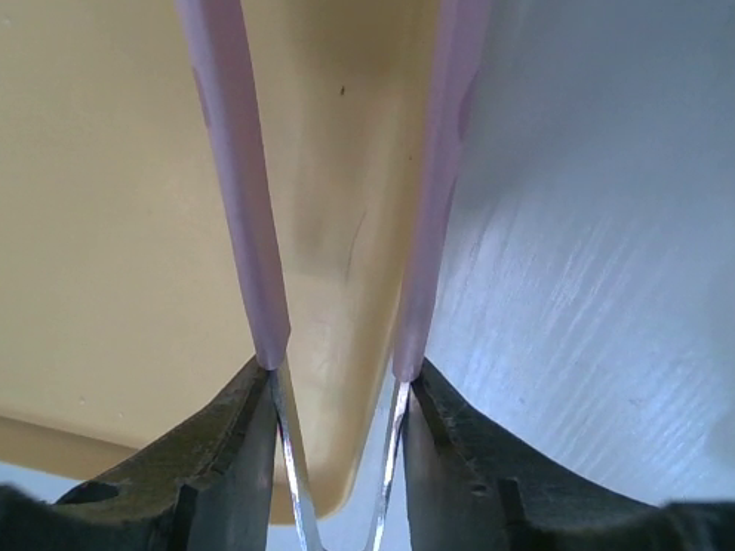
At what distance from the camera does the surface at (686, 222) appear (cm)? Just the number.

13.4

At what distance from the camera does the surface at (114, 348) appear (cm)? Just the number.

19.1

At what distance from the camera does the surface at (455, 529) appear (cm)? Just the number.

7.7

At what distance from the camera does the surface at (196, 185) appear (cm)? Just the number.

14.6

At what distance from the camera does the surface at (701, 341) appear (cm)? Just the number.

15.4

